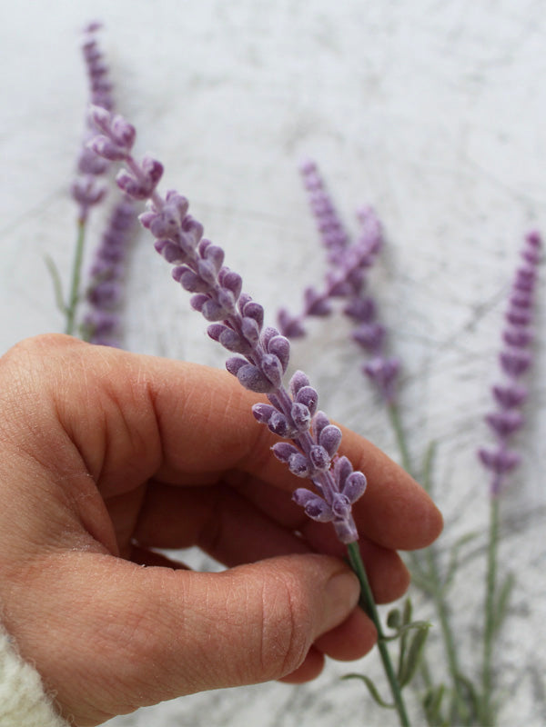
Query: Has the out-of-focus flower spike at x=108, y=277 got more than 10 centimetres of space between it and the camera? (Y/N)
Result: Y
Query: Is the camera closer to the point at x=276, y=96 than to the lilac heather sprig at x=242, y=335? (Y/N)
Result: N
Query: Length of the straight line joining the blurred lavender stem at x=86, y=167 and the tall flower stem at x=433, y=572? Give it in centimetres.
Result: Approximately 16.2 centimetres
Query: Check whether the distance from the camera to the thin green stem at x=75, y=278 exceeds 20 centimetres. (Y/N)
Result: Y
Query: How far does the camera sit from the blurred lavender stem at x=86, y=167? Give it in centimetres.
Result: Approximately 33.3 centimetres
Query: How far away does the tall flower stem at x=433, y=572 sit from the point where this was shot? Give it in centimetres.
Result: Approximately 31.5 centimetres
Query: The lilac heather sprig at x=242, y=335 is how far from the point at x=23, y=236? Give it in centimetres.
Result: Approximately 16.9 centimetres
